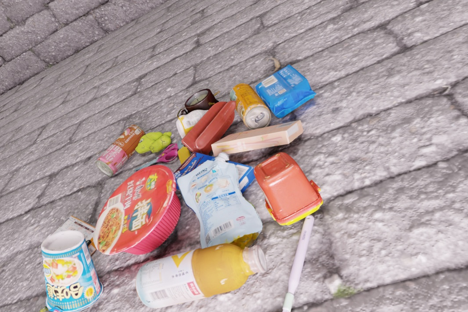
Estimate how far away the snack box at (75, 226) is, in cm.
85.9
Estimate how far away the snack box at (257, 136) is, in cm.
76.9
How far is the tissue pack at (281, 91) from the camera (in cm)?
85.5
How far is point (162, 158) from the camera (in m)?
0.960
